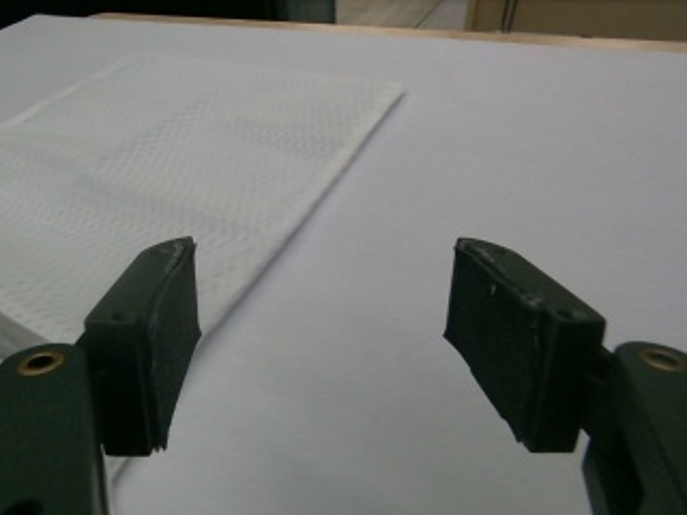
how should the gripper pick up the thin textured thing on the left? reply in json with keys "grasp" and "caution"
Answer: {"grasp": "pinch it by an edge or corner and lift slowly", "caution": "it looks thin and soft, so avoid pressing hard into the table"}
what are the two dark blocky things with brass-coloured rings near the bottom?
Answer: they're the fingers of the gripper, held open.
Checking: how far is the point at [123, 162] from my camera right now, in inches? A rough figure will do.
Answer: 13
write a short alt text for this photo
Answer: an open black gripper hovers over a white tabletop with a white textured cloth lying on the left.
Is pixel [196, 415] nearer than 4 in to the camera or not? Answer yes or no.
Answer: No
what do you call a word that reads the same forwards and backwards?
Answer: a palindrome
Give me the range from the camera to pixel [621, 305]. Measure in inches. A rough figure will do.
Answer: 8
